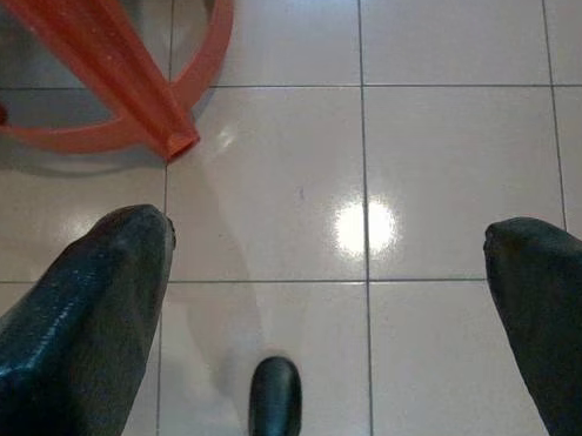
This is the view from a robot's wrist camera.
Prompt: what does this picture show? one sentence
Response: a shiny pale tiled floor seen from above, with part of a red-orange curved frame at the top left and dark gripper fingers at the sides and bottom.

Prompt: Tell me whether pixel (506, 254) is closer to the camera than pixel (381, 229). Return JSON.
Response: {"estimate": true}

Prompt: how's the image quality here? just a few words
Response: a bit soft and grainy, with glare

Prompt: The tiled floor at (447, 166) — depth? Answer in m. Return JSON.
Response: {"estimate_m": 0.707}

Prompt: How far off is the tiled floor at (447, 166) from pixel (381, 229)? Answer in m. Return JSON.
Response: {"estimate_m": 0.140}

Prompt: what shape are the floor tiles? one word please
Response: square

